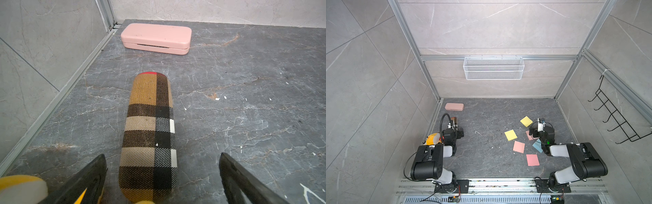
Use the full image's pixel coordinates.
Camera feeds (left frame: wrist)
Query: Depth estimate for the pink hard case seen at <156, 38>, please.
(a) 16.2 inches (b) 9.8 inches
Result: (b)
